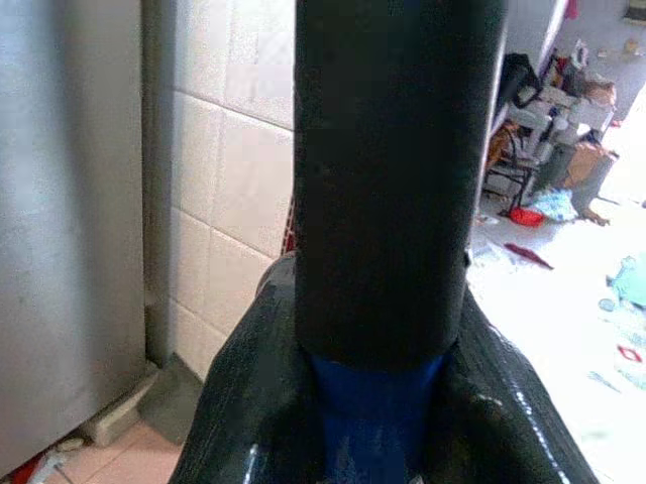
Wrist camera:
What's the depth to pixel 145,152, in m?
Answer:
Maybe 0.824 meters.
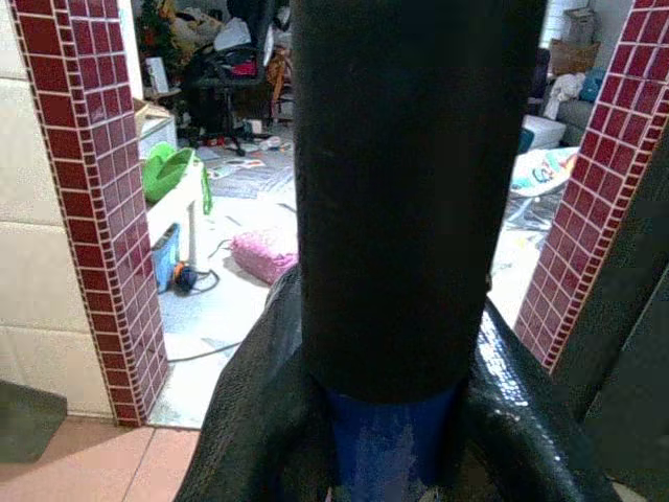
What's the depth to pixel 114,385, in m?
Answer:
Maybe 0.900 meters.
